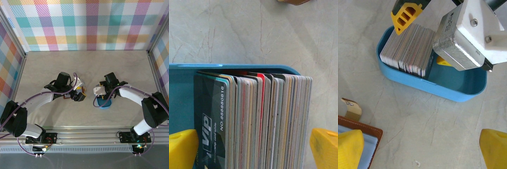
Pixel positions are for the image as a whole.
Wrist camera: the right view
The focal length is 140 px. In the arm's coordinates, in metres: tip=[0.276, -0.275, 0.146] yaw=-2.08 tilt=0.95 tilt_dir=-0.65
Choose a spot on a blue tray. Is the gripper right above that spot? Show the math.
Blue tray: at (415, 82)
Spot straight below the gripper: (404, 147)
Offset right in the picture ~ 0.011 m
Offset up in the picture ~ 0.093 m
Picture right, in the arm's axes = (cos(yaw), sin(yaw)) = (cos(-2.08), sin(-2.08)) = (-0.487, -0.873)
Picture up, in the arm's axes = (-sin(yaw), cos(yaw)) = (0.873, -0.487)
Move = offset right * picture right + offset up * picture up = 0.011 * (-0.487, -0.873) + 0.093 * (0.873, -0.487) = (0.076, -0.055) m
Target = tip + move = (0.276, -0.275) + (0.076, -0.055) = (0.352, -0.330) m
Length of the move = sqrt(0.076**2 + (-0.055)**2) = 0.094 m
Lined up (within 0.02 m)? 0.094 >= 0.02, so no
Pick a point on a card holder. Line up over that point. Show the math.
Card holder: at (341, 123)
Spot straight below the gripper: (404, 147)
Offset right in the picture ~ -0.091 m
Offset up in the picture ~ 0.030 m
Picture right, in the arm's axes = (cos(yaw), sin(yaw)) = (cos(-2.08), sin(-2.08)) = (-0.487, -0.873)
Picture up, in the arm's axes = (-sin(yaw), cos(yaw)) = (0.873, -0.487)
Move = offset right * picture right + offset up * picture up = -0.091 * (-0.487, -0.873) + 0.030 * (0.873, -0.487) = (0.071, 0.065) m
Target = tip + move = (0.276, -0.275) + (0.071, 0.065) = (0.347, -0.210) m
Length of the move = sqrt(0.071**2 + 0.065**2) = 0.096 m
Already lined up (within 0.02 m)? 0.096 >= 0.02, so no
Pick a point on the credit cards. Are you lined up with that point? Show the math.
Credit cards: at (408, 49)
Spot straight below the gripper: (404, 147)
Offset right in the picture ~ -0.005 m (measured parallel to the ground, though from here the point appears right of the landing spot)
Offset up in the picture ~ 0.132 m
Picture right, in the arm's axes = (cos(yaw), sin(yaw)) = (cos(-2.08), sin(-2.08)) = (-0.487, -0.873)
Picture up, in the arm's axes = (-sin(yaw), cos(yaw)) = (0.873, -0.487)
Move = offset right * picture right + offset up * picture up = -0.005 * (-0.487, -0.873) + 0.132 * (0.873, -0.487) = (0.118, -0.060) m
Target = tip + move = (0.276, -0.275) + (0.118, -0.060) = (0.394, -0.335) m
Length of the move = sqrt(0.118**2 + (-0.060)**2) = 0.132 m
Lined up (within 0.02 m)? 0.132 >= 0.02, so no
